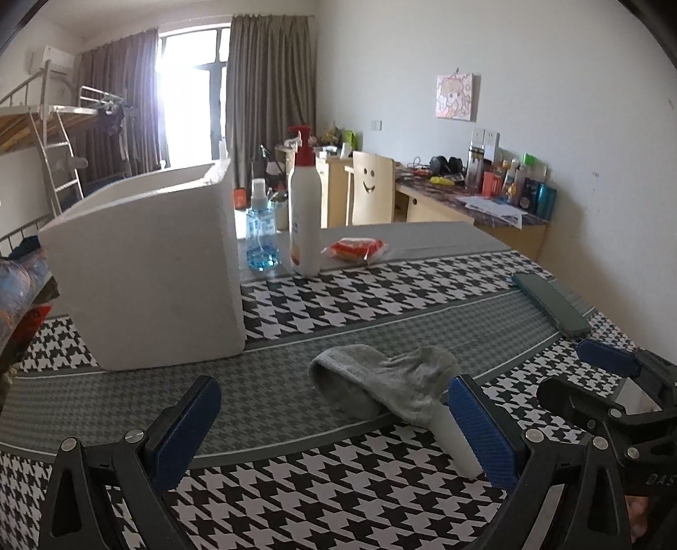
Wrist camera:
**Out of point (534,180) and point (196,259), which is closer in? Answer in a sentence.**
That would be point (196,259).

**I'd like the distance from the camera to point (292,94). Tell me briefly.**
Maybe 310 centimeters.

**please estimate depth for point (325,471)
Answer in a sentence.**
The camera is 15 centimeters from point (325,471).

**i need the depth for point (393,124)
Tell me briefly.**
About 188 centimeters.

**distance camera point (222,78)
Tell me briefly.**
About 274 centimeters from the camera.

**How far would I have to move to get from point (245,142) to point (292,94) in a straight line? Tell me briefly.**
Roughly 91 centimeters.

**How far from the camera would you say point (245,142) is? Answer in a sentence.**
Point (245,142) sits about 315 centimeters away.

